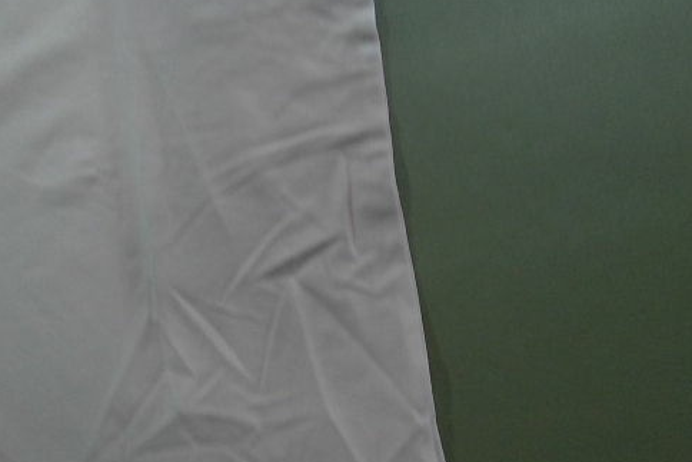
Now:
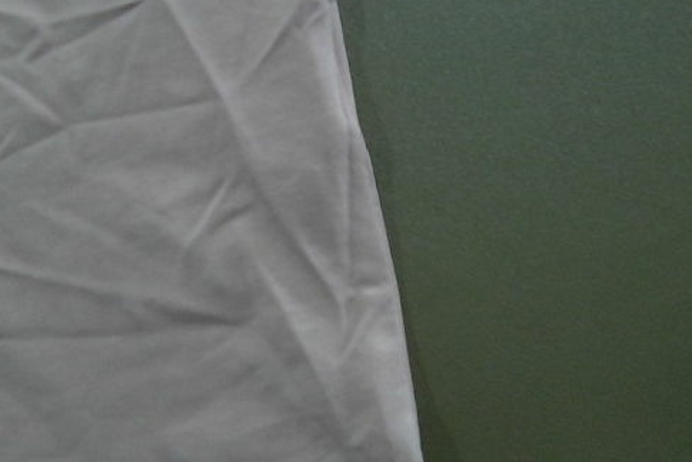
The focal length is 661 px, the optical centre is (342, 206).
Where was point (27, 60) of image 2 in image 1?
[249, 447]
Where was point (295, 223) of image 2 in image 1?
out of view
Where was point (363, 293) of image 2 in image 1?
out of view
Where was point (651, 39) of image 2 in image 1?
[633, 454]
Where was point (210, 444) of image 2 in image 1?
out of view
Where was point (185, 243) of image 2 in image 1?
out of view
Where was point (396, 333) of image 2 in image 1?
out of view
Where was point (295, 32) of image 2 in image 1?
[409, 438]
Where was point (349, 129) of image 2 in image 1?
out of view
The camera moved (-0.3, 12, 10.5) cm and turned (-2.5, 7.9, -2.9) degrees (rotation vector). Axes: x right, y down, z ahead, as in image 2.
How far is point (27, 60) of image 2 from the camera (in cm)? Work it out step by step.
Match in image 1: (249, 447)
Lens distortion: small
With the camera's turn undone = (249, 447) rotated by (2.5, -7.9, 2.9) degrees = (144, 414)
Disparity in y = 414 - 60 = 354 px
Pixels from centre = 414 - 206 = 208 px
Depth = (focal length × move down - pixels from centre × move ahead) / disparity = (661 × 12 - 208 × 10.5) / 354 = (7932 - 2184) / 354 = 5748 / 354 = 16.2 cm
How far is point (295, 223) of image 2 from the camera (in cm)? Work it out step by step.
Match in image 1: out of view, so can't triangulate
Depth by eye ≈ 15.5 cm
